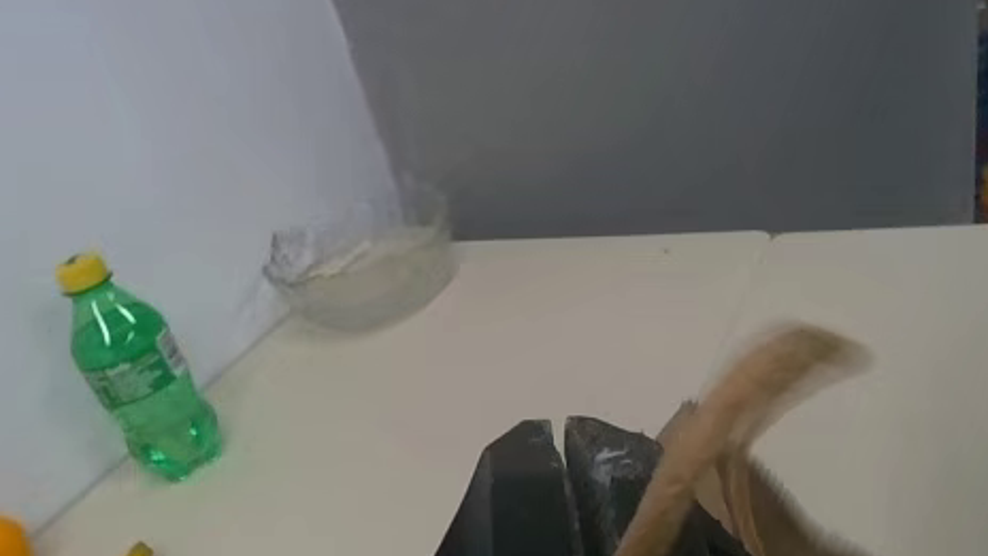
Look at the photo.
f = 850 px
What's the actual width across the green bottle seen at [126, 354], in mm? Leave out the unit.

60

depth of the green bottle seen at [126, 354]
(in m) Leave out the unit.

0.544

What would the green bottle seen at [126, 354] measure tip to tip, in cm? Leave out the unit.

16.6

